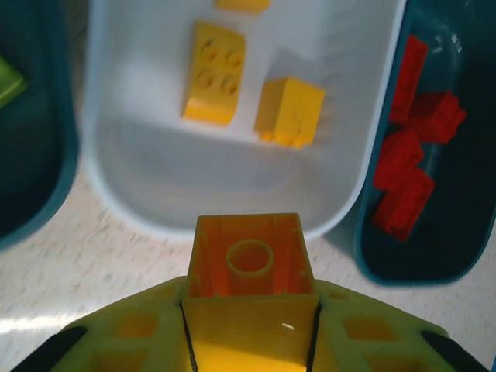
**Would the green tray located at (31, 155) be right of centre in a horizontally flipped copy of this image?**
yes

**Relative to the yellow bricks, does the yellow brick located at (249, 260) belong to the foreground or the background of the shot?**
the foreground

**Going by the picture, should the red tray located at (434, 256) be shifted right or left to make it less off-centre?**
left

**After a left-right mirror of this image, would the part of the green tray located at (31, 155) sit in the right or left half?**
right

